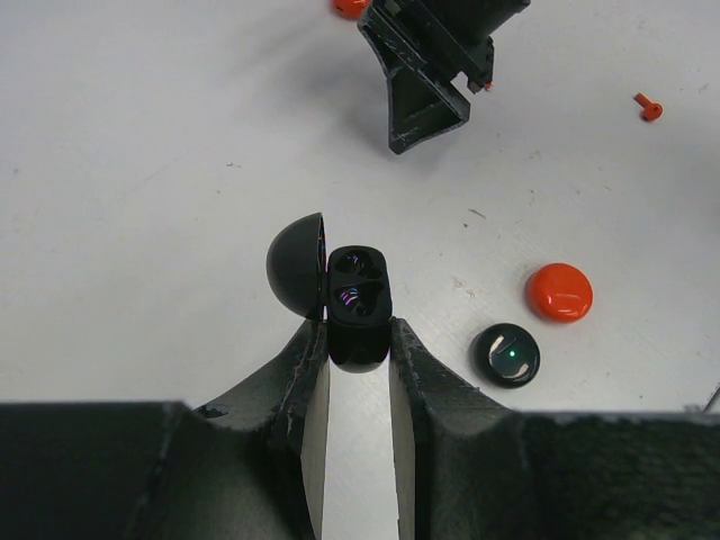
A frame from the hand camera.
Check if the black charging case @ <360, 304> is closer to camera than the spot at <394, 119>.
Yep

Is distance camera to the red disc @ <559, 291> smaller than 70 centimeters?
Yep

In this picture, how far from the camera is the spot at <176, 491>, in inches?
1.4 inches

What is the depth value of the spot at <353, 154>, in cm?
39.0 centimeters

